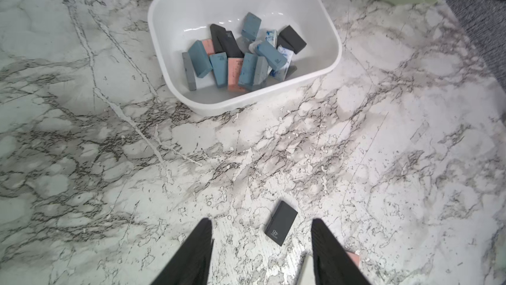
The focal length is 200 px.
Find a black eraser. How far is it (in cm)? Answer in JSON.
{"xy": [281, 222], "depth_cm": 25.1}
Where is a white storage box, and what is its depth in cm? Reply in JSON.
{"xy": [229, 0], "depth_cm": 29.3}
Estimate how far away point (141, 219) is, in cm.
22.7
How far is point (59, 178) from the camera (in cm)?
22.1
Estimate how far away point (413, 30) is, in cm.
42.1
